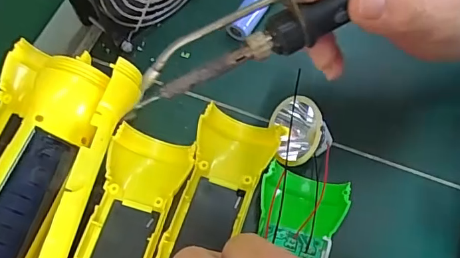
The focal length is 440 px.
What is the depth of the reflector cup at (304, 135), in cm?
28.4
